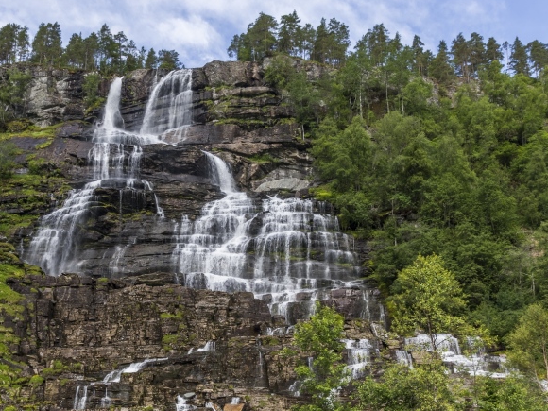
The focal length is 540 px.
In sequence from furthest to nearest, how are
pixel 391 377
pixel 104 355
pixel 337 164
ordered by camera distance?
1. pixel 337 164
2. pixel 104 355
3. pixel 391 377

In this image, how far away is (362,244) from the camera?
52977 mm

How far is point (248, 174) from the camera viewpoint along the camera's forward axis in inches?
2615

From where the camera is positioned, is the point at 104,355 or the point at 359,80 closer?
the point at 104,355

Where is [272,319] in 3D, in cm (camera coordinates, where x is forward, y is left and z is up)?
(4127, 23, -871)

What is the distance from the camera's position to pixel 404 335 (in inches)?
1602

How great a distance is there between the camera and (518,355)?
35.2 m

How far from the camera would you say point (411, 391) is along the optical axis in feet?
61.4

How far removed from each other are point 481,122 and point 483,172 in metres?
11.7

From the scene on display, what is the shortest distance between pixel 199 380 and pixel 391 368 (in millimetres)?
18322

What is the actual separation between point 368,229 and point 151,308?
23.6 m

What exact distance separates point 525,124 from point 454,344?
138 feet

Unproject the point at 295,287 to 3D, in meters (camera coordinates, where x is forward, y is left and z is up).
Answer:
(45.42, -1.58, -6.83)

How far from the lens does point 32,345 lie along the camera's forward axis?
3712 cm

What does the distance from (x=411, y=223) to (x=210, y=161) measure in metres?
24.4

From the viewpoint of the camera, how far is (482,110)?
7235 cm

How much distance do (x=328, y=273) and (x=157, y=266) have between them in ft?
49.0

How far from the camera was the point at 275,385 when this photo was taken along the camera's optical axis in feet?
114

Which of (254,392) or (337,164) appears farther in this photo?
(337,164)

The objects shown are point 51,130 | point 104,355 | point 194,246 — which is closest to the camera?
point 104,355

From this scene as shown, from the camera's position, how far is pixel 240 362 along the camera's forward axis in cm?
3589

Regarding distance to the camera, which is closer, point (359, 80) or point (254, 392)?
point (254, 392)

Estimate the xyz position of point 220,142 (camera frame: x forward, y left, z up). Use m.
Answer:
(72.21, 7.32, 8.40)
